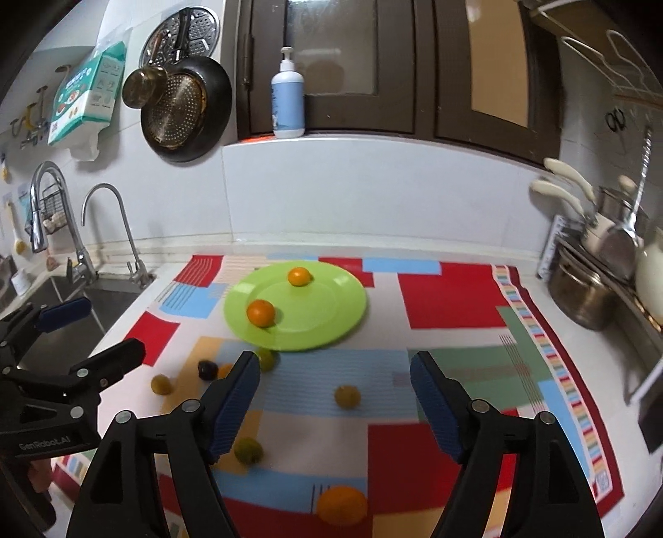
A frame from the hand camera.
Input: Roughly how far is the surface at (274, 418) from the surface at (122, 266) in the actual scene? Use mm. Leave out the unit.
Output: 620
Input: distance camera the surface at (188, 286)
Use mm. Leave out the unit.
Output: 429
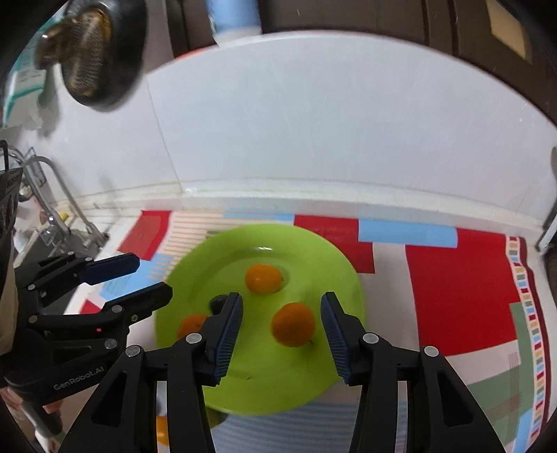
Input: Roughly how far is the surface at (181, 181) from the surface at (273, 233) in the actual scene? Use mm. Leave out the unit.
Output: 176
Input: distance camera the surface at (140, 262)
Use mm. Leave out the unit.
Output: 273
